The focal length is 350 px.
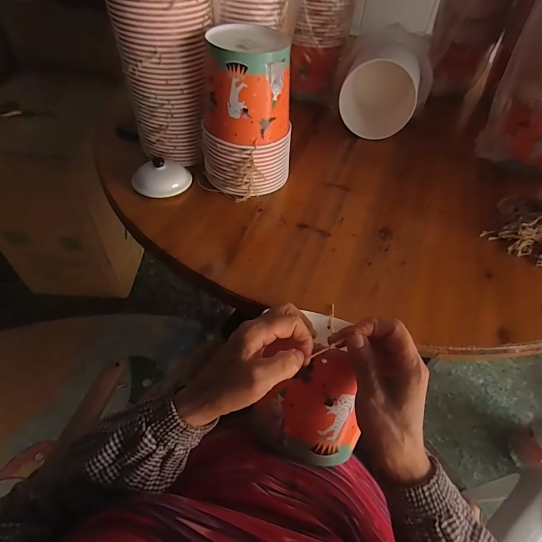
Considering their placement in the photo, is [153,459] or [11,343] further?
[11,343]

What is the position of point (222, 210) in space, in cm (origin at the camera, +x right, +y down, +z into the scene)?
(-8.9, -11.0, 65.9)

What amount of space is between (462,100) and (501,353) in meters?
0.888

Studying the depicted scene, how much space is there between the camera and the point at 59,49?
156.7 cm

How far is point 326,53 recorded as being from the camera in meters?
0.887

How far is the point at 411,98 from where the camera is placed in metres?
0.785

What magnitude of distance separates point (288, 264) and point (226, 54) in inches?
12.75

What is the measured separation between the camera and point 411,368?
0.268 meters

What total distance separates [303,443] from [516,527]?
588 millimetres

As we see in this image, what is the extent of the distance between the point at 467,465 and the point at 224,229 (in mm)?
1098

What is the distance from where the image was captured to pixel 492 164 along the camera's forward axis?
0.810 metres

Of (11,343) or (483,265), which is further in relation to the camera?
(11,343)

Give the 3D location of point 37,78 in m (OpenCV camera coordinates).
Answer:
(-0.983, -0.806, 1.541)

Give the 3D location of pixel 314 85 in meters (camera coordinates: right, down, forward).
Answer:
(0.113, -0.476, 0.935)

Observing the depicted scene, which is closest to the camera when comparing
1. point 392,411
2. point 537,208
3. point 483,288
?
point 392,411

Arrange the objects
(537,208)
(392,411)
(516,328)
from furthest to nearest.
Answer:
1. (537,208)
2. (516,328)
3. (392,411)

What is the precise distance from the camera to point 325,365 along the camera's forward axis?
13.26 inches

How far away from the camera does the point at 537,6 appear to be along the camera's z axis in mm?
679

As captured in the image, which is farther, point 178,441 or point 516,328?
point 516,328

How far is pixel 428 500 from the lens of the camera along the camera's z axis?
254mm

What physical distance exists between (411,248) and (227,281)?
324mm

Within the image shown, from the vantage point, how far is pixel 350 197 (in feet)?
2.281

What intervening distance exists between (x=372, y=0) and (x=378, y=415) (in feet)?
5.209
